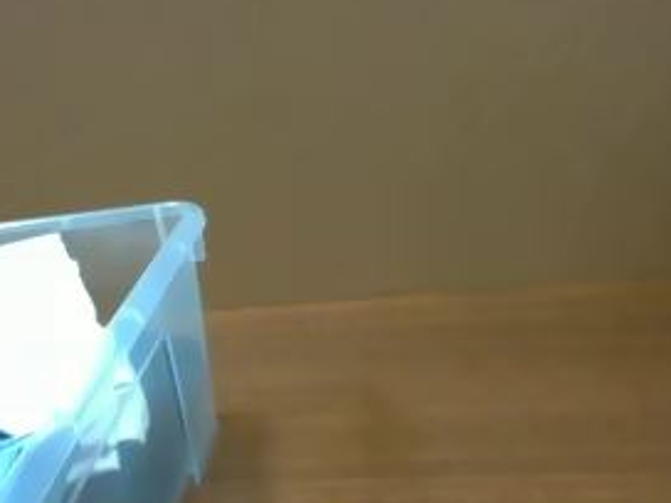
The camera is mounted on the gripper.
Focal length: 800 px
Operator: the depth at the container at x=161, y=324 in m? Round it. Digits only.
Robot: 0.36
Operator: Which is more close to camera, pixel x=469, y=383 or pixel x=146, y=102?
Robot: pixel x=469, y=383
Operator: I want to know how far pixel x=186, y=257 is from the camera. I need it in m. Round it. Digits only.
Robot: 0.40
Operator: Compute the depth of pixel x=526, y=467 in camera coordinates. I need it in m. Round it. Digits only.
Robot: 0.41
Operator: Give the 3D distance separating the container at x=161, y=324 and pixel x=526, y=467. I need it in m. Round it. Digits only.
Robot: 0.20
